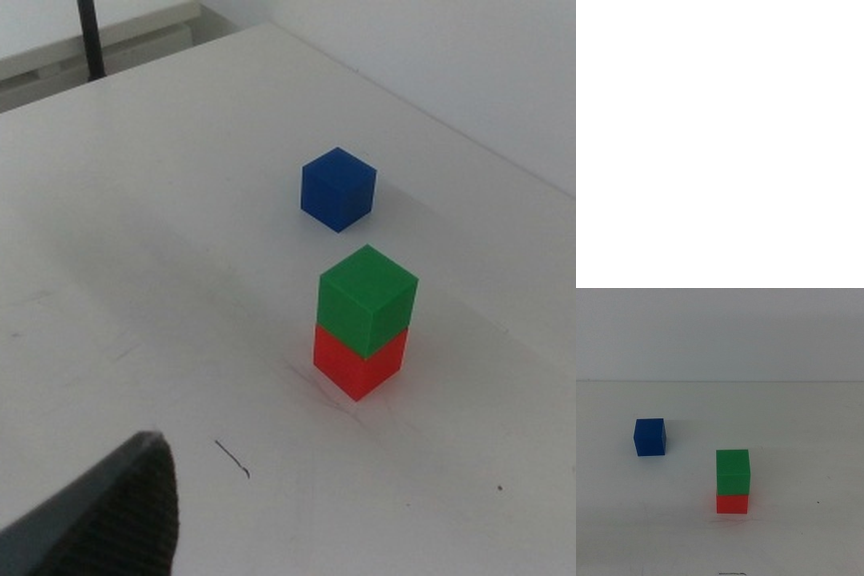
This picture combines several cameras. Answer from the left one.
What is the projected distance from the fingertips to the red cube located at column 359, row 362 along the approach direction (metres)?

0.380 m

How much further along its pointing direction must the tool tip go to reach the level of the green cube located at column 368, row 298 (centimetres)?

36.3 cm

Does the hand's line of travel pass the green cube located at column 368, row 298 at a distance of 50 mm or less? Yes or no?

no

